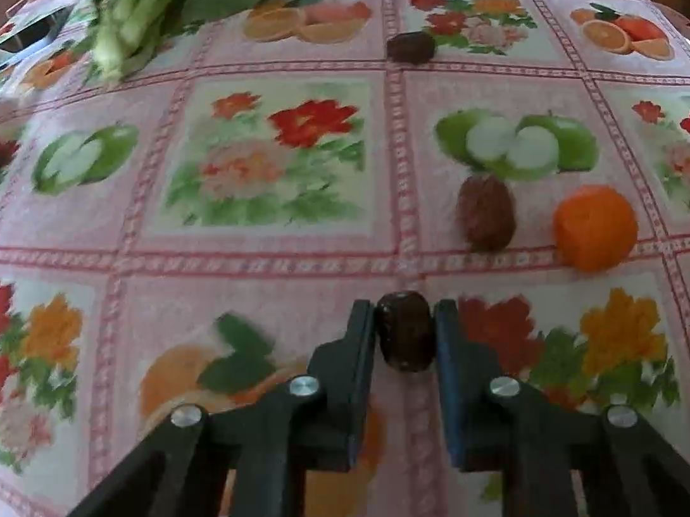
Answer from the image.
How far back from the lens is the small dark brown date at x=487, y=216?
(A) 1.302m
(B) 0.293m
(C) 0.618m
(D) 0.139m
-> (D) 0.139m
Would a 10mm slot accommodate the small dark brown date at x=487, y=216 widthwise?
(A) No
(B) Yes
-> (A) No
